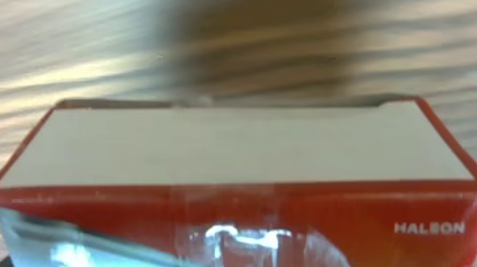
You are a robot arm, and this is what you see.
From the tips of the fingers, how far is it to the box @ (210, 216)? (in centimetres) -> Around 4.3 centimetres, I'd say.
